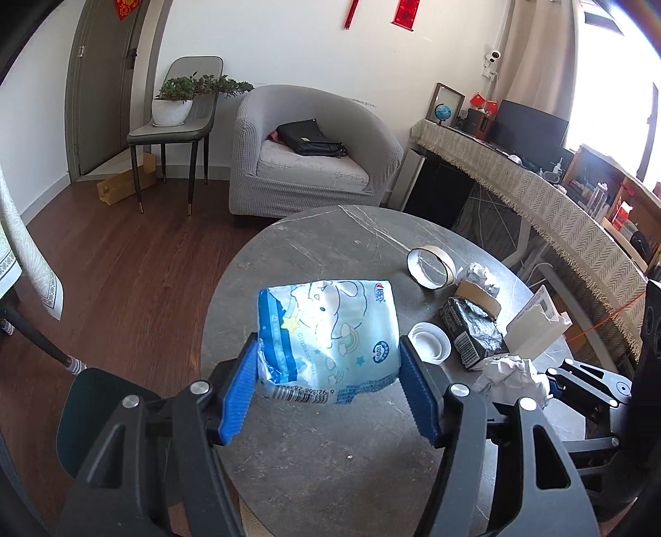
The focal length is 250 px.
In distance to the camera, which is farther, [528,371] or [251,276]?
[251,276]

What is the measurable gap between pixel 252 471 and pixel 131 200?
1.592 meters

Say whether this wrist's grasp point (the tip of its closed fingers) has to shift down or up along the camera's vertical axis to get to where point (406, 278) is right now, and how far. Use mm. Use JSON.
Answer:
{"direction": "up", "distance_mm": 29}

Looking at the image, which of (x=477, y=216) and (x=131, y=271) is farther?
(x=477, y=216)

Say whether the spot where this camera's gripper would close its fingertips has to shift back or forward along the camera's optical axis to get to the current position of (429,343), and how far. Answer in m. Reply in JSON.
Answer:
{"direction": "forward", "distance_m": 0.071}

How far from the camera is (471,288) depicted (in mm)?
229

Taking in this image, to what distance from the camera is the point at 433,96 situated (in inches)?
50.27

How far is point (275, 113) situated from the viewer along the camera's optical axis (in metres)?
1.099

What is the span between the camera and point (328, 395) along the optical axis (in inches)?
4.10

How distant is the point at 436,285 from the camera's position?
27.0cm

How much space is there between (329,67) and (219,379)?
1.616 m

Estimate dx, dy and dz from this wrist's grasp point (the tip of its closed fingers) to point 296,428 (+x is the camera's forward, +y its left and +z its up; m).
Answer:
(0.001, 0.019, -0.058)

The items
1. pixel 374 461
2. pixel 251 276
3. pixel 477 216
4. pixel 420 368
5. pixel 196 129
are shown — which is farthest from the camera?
pixel 477 216

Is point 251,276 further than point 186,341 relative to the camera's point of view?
No

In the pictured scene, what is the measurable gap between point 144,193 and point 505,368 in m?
1.719

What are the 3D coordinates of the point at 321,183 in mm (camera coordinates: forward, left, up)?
(993, 29, 367)

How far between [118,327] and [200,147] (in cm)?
119.1

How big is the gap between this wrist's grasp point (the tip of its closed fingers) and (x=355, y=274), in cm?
13.1

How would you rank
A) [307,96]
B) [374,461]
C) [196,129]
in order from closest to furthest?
[374,461] < [196,129] < [307,96]

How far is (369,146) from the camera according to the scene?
1.047 m

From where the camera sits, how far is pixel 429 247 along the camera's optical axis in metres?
0.259

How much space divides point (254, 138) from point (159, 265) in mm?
610

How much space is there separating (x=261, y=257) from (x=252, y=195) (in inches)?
32.66

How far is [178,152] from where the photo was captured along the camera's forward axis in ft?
4.205

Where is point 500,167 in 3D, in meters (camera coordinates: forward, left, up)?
(0.856, -0.757, 0.469)

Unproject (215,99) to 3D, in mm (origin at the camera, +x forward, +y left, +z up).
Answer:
(1041, 611, 945)

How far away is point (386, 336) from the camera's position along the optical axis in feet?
0.385
